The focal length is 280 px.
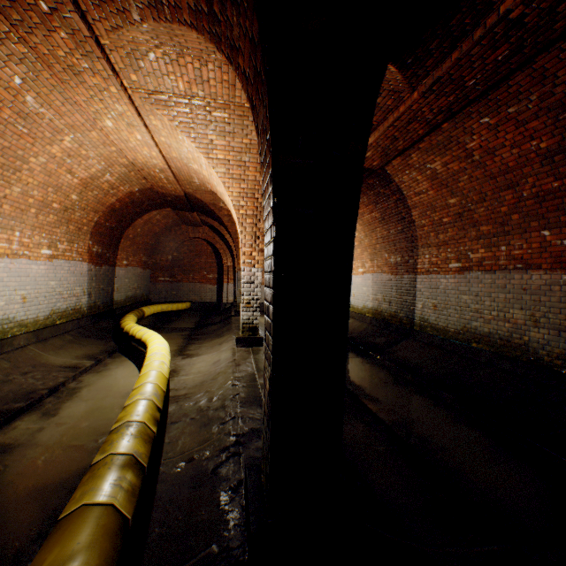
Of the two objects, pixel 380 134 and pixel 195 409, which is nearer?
pixel 195 409

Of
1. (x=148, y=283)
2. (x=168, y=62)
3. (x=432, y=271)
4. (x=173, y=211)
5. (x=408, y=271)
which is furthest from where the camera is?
(x=148, y=283)

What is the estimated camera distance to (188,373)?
18.0ft

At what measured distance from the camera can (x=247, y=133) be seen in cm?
512

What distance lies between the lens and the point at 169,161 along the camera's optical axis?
22.7 ft

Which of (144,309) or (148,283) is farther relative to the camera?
(148,283)

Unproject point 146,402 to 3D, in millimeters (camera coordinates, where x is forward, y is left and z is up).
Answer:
(2953, 1426, -1250)

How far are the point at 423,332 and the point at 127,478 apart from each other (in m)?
7.66

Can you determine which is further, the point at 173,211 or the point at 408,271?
the point at 173,211

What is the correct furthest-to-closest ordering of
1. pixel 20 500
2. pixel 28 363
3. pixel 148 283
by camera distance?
pixel 148 283 → pixel 28 363 → pixel 20 500

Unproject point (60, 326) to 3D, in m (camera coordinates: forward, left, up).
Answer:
(7.19, 5.65, -1.11)

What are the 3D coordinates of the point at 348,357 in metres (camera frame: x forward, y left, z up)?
(7.58, -1.77, -2.00)

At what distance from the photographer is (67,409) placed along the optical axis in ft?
13.9

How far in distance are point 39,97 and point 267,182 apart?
499 centimetres

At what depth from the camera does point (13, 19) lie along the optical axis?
302 centimetres

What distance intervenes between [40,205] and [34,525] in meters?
6.23

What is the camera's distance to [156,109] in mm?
4633

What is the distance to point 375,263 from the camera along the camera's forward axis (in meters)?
10.4

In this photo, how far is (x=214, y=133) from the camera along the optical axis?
16.7 feet

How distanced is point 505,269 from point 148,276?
48.5 feet

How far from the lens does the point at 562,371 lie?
4.53m

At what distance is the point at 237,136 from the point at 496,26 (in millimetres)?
3786

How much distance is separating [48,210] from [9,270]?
163 centimetres
